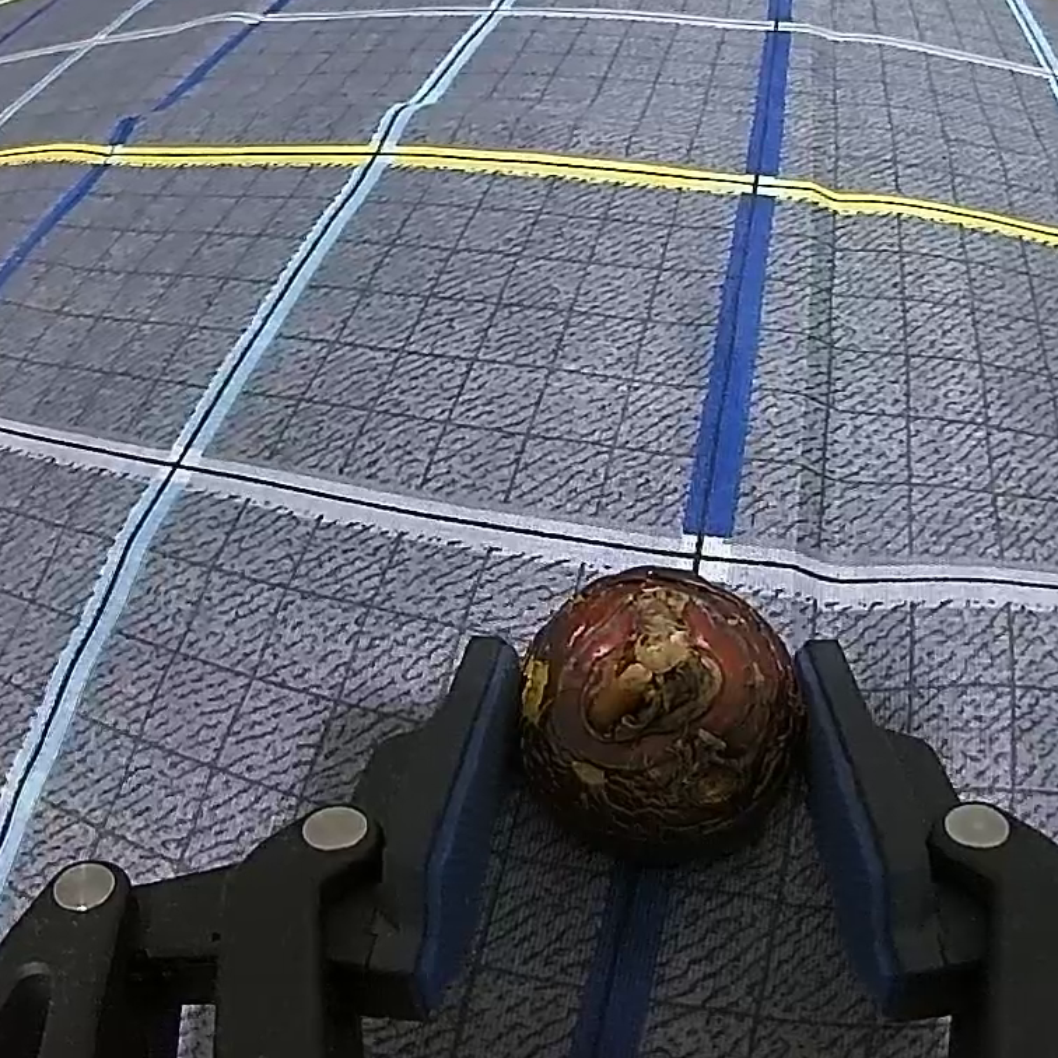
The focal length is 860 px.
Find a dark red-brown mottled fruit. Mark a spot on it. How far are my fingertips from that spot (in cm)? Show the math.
Where the fingertips would meet: at (660, 681), depth ≈ 12.9 cm
Dark red-brown mottled fruit: at (661, 717), depth ≈ 9.9 cm
Ahead = object depth - fingertip depth = 9.9 - 12.9 = -3.0 cm
Right of the fingertips ≈ 0.0 cm
Down from the fingertips ≈ -0.4 cm
Straight-line distance = sqrt(ahead^2 + right^2 + down^2) = sqrt((-3.0)^2 + 0.0^2 + (-0.4)^2) = 3.0 cm
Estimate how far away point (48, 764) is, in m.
0.112
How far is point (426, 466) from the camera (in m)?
0.154
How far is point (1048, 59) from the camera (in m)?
0.277
